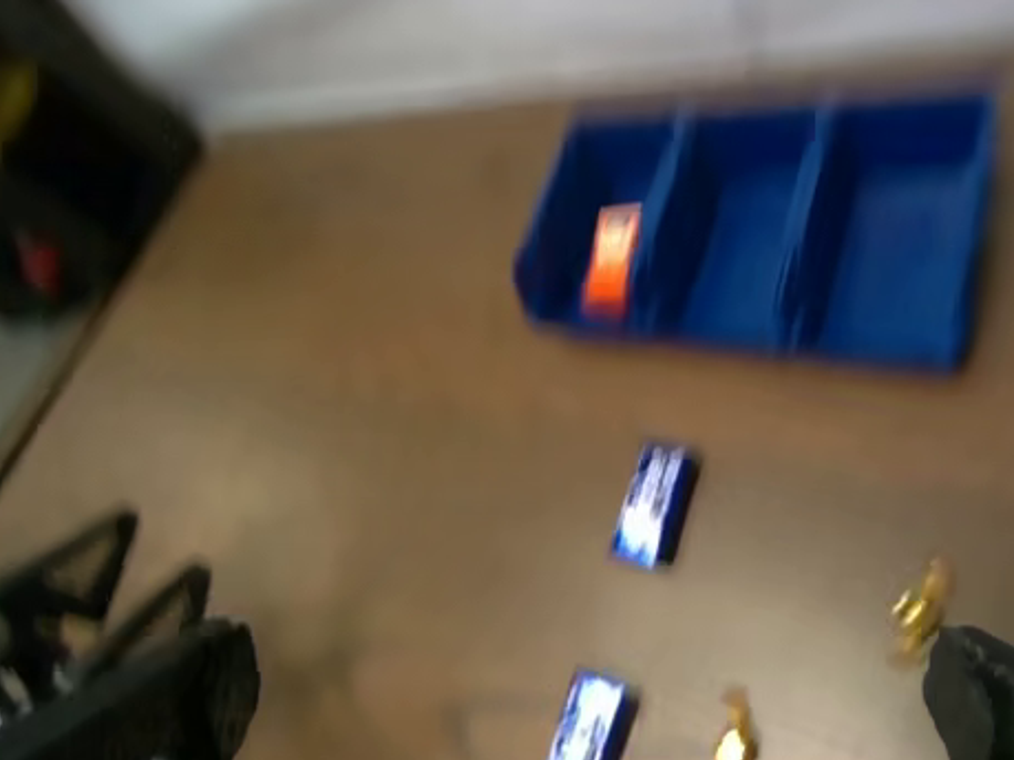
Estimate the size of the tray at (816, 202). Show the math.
Actual span ≈ 29.5 cm
Opposite edges: (545, 190), (980, 234)
Span in the image = √((980 - 545)² + (234 - 190)²) = 437 px
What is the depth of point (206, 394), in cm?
74.9
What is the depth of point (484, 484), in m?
0.551
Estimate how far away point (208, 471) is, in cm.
69.4
